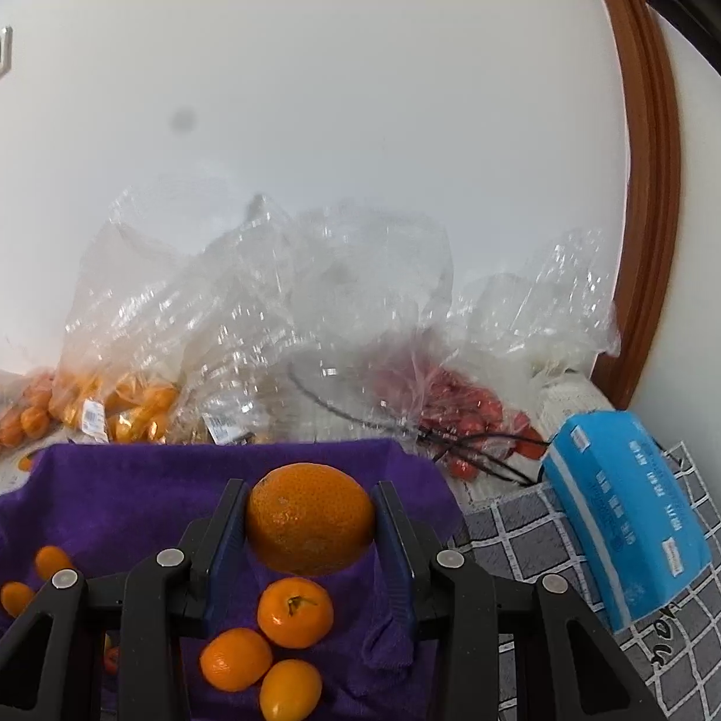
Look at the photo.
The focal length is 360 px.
Q: Planning a pinch grasp on the large orange at pixel (308,516): how wide is it (cm)?
A: 3.8
Q: What's the range from the camera to the large orange at pixel (308,516) (cm)?
A: 9.8
